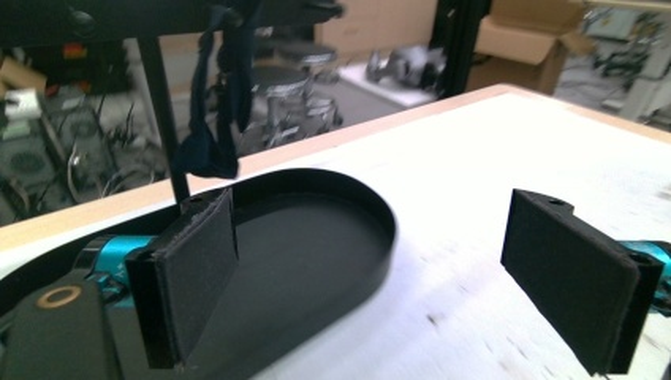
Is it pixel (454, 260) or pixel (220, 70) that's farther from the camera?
pixel (454, 260)

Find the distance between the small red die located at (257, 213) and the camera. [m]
Not in this picture.

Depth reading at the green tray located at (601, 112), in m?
No green tray in this image.

